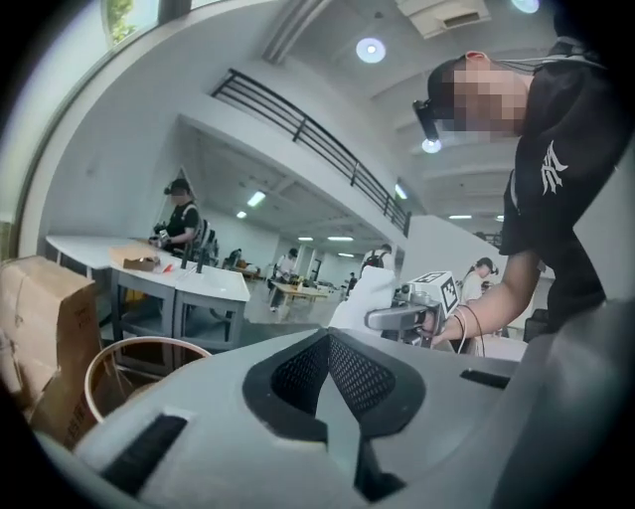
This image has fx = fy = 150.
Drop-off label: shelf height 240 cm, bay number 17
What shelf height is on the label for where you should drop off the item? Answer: The label gives a shelf height of 240 cm.
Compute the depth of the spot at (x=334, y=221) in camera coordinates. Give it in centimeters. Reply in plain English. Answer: Seen from the camera, the spot at (x=334, y=221) lies at a depth of 441 cm.
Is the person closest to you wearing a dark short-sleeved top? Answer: Yes, they are.
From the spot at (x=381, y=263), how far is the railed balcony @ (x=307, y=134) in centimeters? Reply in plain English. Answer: From the spot at (x=381, y=263) to the railed balcony @ (x=307, y=134) it is 258 cm.
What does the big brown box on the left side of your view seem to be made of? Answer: Cardboard
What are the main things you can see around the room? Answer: People, tables, cardboard boxes, a railed balcony, ceiling lights and a gripper
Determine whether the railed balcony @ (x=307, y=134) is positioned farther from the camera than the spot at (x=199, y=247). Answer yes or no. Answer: yes
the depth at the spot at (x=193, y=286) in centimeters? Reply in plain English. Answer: Looking through the camera, the spot at (x=193, y=286) is about 66 cm away.
